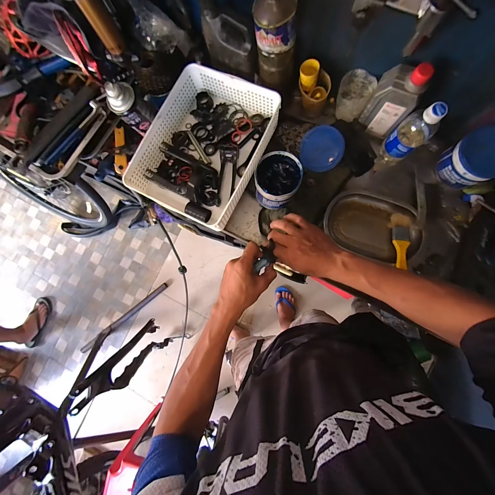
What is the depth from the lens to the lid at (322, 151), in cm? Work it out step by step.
Edges: (322, 125), (322, 172)
Actual size parallel to the image plane ≈ 11.3 cm
Size in the image = 172 - 125 = 47 px
Focal length ≈ 230 px
Distance from the camera = focal length · actual size / size in the image = 230 · 11.3 / 47 = 55.3 cm
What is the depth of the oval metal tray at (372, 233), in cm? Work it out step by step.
Edges: (325, 211), (420, 244)
Actual size parallel to the image plane ≈ 23.8 cm
Size in the image = √((420 - 325)² + (244 - 211)²) = 101 px
Distance from the camera = focal length · actual size / size in the image = 230 · 23.8 / 101 = 54.2 cm
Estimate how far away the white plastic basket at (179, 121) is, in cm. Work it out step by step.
Edges: (237, 77), (169, 211)
Actual size parallel to the image plane ≈ 35.3 cm
Size in the image = √((237 - 169)² + (211 - 77)²) = 150 px
Distance from the camera = focal length · actual size / size in the image = 230 · 35.3 / 150 = 54.1 cm
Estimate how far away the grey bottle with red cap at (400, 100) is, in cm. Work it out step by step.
Edges: (423, 62), (379, 138)
Actual size parallel to the image plane ≈ 17.9 cm
Size in the image = √((423 - 379)² + (138 - 62)²) = 88 px
Distance from the camera = focal length · actual size / size in the image = 230 · 17.9 / 88 = 46.8 cm
